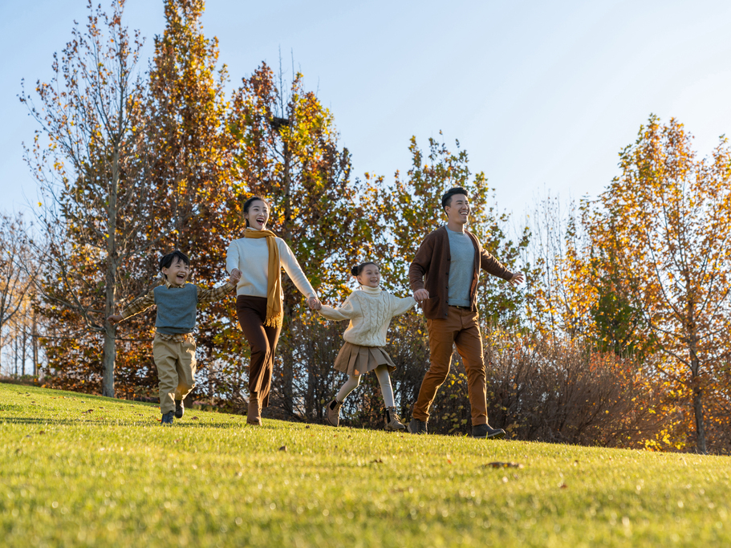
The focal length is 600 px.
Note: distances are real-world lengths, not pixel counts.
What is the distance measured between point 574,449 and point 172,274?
4.54 meters

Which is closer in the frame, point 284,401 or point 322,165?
point 284,401

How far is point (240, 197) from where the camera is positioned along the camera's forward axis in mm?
18226

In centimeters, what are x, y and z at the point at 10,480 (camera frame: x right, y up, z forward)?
(-154, -89, 262)

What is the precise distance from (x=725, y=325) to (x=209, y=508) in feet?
57.4

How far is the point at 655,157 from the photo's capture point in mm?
17137

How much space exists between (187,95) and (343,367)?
52.3 ft

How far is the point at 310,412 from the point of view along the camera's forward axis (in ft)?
34.8

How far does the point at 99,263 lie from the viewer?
57.3ft

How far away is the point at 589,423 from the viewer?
974 centimetres

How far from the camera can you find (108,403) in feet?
33.8

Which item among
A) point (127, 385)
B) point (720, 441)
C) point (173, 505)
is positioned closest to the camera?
point (173, 505)

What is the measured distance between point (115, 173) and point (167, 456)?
15407mm

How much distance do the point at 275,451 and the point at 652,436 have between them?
9369 millimetres

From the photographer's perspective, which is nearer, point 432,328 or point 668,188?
point 432,328

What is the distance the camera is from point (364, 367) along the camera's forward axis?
23.8 ft

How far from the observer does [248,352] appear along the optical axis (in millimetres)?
12911

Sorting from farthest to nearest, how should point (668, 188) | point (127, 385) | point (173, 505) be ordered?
point (127, 385) → point (668, 188) → point (173, 505)

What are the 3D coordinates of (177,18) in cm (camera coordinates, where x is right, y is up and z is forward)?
(-644, 879, 2062)

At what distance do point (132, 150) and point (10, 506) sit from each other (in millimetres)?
16910

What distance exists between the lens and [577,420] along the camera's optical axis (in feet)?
31.7

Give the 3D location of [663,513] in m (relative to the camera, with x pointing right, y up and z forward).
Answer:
(1.14, -0.92, 2.25)

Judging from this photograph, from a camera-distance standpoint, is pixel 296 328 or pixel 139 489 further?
pixel 296 328
